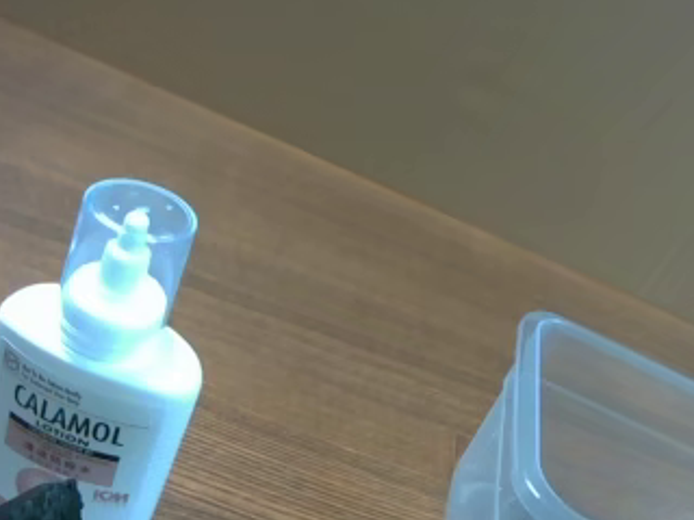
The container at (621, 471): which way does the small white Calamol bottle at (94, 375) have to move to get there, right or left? right
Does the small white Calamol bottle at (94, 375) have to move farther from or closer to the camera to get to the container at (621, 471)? farther
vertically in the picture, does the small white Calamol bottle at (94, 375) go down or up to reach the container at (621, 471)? down
